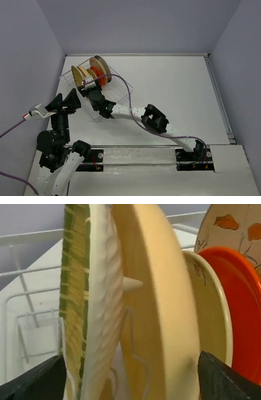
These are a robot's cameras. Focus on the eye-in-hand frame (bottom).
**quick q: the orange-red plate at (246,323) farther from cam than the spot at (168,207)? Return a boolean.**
false

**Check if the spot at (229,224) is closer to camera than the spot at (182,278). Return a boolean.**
false

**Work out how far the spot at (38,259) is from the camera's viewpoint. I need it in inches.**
18.4 inches

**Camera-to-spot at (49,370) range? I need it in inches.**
5.0 inches

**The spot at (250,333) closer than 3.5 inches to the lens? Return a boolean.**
false

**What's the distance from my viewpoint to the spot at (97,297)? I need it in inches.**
5.1 inches

